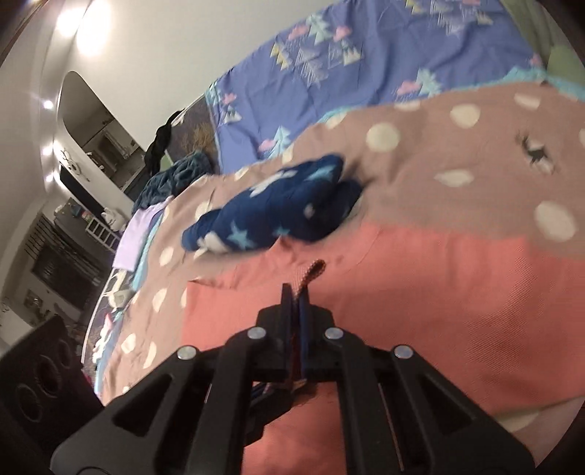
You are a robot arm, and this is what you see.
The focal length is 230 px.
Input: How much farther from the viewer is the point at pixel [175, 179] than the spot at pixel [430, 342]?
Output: about 89.5 cm
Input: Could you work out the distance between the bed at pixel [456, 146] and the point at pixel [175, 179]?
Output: about 117.5 cm
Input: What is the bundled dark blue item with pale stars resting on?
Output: The patterned beige bedding
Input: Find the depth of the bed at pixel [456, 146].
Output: about 31.6 cm
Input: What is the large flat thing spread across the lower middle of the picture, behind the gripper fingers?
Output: It is a coral-pink piece of clothing.
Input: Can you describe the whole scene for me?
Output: A black gripper reaches over a bed with beige and blue patterned bedding. A coral-pink garment is spread out in front of it, with a bunched-up navy item with pale stars just beyond. More of the room shows at the tilted left side, with bright lights near the top.
